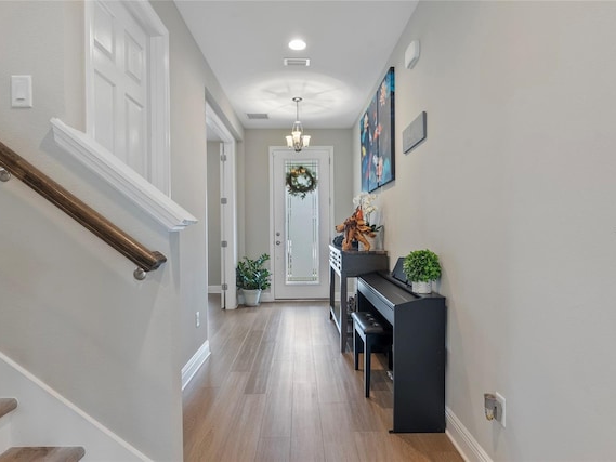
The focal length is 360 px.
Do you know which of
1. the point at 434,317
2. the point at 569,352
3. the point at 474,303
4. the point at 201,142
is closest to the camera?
the point at 569,352

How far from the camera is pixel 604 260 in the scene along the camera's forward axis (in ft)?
3.14

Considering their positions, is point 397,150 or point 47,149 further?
point 397,150

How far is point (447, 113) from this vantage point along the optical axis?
1966 mm

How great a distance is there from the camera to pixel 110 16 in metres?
1.87

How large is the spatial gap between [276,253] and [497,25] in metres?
4.41

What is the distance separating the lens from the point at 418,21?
8.05 ft

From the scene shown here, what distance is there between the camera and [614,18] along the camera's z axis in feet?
3.01

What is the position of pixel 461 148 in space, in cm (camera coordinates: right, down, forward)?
(77, -41, 180)

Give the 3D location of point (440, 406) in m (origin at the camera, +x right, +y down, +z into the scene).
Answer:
(0.72, 0.96, 1.97)

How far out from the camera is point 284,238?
5530 mm

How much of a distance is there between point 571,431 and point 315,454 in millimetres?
1137

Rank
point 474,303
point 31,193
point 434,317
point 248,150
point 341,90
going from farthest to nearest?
point 248,150 → point 341,90 → point 434,317 → point 474,303 → point 31,193

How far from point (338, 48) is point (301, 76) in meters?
0.66

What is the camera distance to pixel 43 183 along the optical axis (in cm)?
125

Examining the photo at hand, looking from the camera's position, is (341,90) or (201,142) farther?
(341,90)

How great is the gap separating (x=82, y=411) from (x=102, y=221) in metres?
0.72

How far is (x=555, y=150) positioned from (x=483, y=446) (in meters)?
1.29

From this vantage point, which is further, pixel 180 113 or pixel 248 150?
pixel 248 150

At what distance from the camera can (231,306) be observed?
5027 mm

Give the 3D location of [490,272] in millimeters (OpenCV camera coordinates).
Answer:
(777, 175, 1527)

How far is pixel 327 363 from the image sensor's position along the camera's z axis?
2981 mm

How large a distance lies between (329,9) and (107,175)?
2.03m
